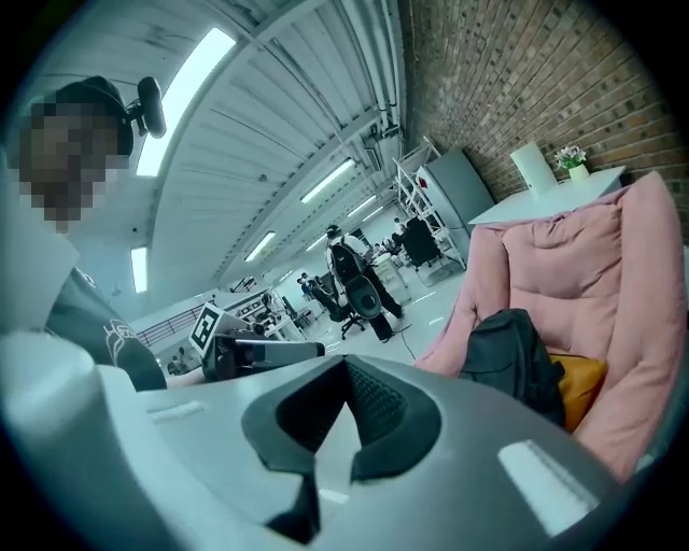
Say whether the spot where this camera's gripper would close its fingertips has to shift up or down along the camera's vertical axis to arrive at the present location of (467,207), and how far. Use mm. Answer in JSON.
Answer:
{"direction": "up", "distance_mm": 821}

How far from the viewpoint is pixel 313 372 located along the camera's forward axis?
79 millimetres

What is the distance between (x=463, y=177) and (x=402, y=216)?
8.996ft

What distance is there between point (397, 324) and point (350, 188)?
11.263 ft

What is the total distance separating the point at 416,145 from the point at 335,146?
1505 millimetres

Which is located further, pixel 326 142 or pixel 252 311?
pixel 252 311

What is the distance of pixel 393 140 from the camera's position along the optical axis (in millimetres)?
2513

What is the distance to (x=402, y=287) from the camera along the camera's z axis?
9.137ft

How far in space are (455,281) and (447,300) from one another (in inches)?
17.28

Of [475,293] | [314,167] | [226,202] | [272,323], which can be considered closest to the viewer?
[475,293]

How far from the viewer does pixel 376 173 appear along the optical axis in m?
3.809

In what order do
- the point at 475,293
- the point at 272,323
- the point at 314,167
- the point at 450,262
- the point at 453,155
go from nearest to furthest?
the point at 475,293 < the point at 453,155 < the point at 314,167 < the point at 450,262 < the point at 272,323

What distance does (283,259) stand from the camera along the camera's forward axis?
14.743 feet

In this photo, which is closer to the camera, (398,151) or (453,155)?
(453,155)

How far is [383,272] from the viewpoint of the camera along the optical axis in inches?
111.11

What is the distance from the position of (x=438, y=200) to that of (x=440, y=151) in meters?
0.944

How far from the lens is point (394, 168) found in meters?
3.833

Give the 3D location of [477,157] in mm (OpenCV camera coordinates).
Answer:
(1458, -1288, 1235)

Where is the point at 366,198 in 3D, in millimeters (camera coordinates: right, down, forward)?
(602, -2050, 4069)

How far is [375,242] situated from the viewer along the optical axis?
4.474 meters

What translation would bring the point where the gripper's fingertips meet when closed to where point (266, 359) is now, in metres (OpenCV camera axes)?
(-0.079, 0.041, 0.051)

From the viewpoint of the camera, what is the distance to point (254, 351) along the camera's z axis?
0.543 feet

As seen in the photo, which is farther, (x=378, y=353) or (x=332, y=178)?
(x=332, y=178)

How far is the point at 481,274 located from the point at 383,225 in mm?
4100

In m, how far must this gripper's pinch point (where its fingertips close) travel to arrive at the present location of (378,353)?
2.003

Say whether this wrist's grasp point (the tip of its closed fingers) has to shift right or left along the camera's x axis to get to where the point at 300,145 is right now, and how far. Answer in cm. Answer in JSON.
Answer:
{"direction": "left", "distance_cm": 64.5}

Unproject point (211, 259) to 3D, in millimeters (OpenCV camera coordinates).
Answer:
(-3071, -358, 3148)
